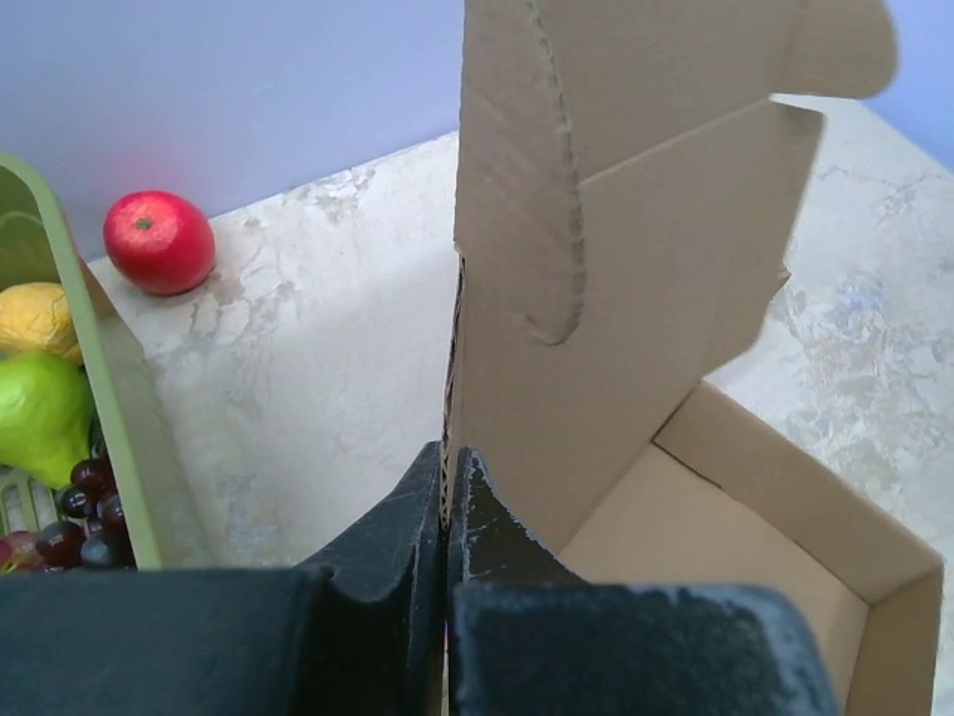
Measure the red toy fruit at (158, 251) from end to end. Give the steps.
True span: about 7.7 cm
Opposite edges: (158, 191), (158, 294)
Apparent span = 294 - 191 = 103 px
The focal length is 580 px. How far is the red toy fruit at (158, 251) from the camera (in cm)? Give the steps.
Distance = focal length * true span / apparent span = 580 * 7.7 / 103 = 43.4 cm
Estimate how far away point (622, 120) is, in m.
0.19
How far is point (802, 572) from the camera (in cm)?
38.4
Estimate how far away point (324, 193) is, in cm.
53.6
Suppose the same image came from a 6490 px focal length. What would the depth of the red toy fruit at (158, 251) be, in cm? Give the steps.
Distance = focal length * true span / apparent span = 6490 * 7.7 / 103 = 485.2 cm
